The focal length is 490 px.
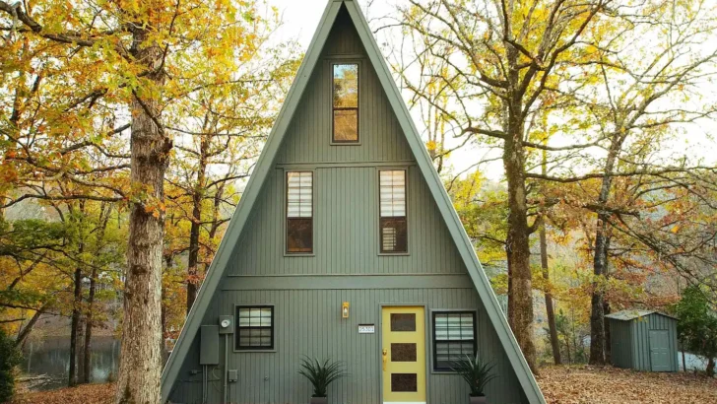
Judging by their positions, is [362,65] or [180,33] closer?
[180,33]

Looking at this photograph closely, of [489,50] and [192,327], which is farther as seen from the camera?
[489,50]

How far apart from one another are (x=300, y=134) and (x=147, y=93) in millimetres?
3743

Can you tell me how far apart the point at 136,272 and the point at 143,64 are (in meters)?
2.91

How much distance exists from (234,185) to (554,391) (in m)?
13.2

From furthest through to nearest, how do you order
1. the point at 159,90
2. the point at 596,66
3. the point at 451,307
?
the point at 596,66, the point at 451,307, the point at 159,90

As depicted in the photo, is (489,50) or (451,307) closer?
(451,307)

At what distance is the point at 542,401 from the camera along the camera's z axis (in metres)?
7.78

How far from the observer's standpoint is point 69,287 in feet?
54.8

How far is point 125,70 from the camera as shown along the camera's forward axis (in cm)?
570

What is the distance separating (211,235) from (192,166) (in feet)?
8.26

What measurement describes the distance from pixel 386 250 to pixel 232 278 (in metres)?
2.85

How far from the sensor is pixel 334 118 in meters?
9.30

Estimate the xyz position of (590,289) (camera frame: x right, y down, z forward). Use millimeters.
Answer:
(7272, 2733, 15516)

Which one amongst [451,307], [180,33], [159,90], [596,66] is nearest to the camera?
[159,90]

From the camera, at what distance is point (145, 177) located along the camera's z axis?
282 inches

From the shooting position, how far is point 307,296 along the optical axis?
8.98m

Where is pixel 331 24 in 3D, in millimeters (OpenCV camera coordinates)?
(-470, -3082, 8578)

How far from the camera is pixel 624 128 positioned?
11.5 meters

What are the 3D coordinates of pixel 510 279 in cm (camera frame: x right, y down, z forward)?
(423, 215, 1377)

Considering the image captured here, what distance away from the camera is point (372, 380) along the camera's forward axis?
870 cm

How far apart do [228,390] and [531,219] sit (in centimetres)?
1577

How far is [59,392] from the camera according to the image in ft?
46.0
